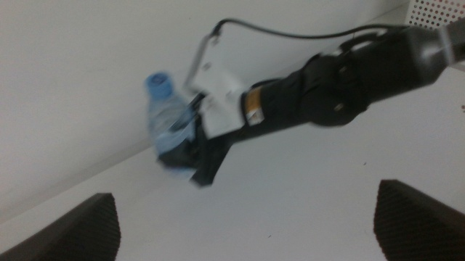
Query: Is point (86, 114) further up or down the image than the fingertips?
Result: Up.
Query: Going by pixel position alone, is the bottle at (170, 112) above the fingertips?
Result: Yes.
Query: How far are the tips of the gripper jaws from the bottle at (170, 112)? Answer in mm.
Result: 336 mm.
